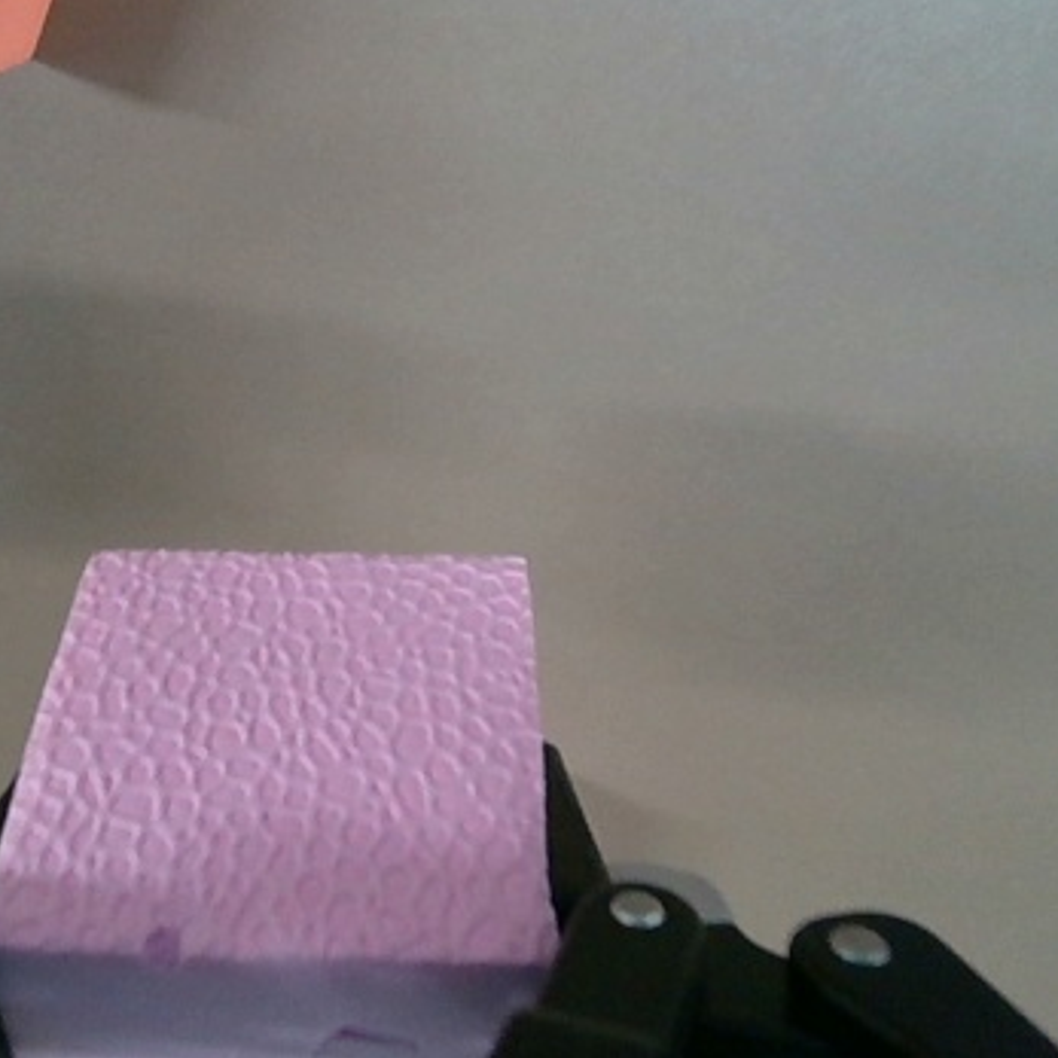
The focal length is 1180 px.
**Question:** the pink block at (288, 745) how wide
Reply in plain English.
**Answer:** Width-wise, the pink block at (288, 745) comes in at 5.5 cm.

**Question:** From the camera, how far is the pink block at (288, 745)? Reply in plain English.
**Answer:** The camera depth at the pink block at (288, 745) is 12.6 cm.

